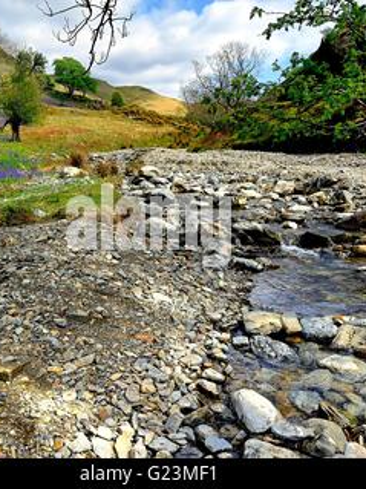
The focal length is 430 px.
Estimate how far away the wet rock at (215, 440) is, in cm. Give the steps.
Endpoints: (198, 425), (229, 451)
True size ≈ 37.2 cm
Size in the image = √((229 - 198)² + (451 - 425)²) = 40 px
Depth = focal length · true size / size in the image = 430 · 37.2 / 40 = 399.9 cm
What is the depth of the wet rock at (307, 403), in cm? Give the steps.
Endpoints: (290, 399), (321, 399)
True size ≈ 33.6 cm
Size in the image = 321 - 290 = 31 px
Depth = focal length · true size / size in the image = 430 · 33.6 / 31 = 466.1 cm
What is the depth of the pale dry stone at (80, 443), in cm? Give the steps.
Endpoints: (72, 452), (87, 437)
True size ≈ 18.6 cm
Size in the image = √((87 - 72)² + (452 - 437)²) = 21 px
Depth = focal length · true size / size in the image = 430 · 18.6 / 21 = 380.9 cm
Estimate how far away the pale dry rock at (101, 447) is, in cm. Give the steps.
Endpoints: (91, 446), (113, 446)
True size ≈ 19.2 cm
Size in the image = 113 - 91 = 22 px
Depth = focal length · true size / size in the image = 430 · 19.2 / 22 = 375.3 cm
